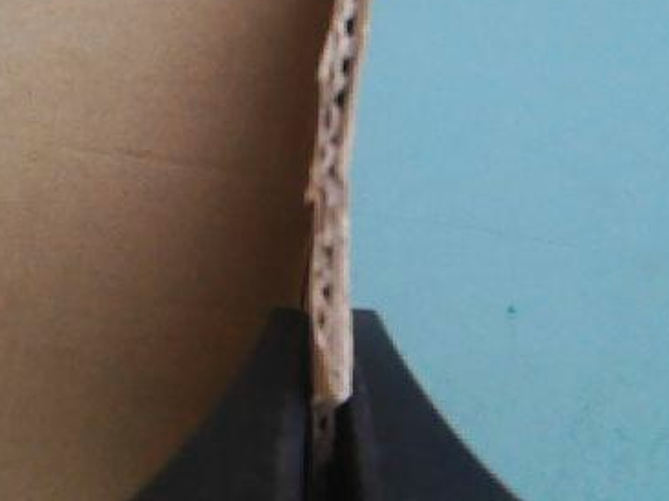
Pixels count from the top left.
the spot at (x=180, y=463) or the spot at (x=483, y=127) nearer to camera -> The spot at (x=180, y=463).
What depth would a depth sensor at the camera report for the spot at (x=414, y=492)? -> 8.0 centimeters.
Identify whichever of the spot at (x=591, y=17) and the spot at (x=280, y=452) lies farther from the camera. -> The spot at (x=591, y=17).
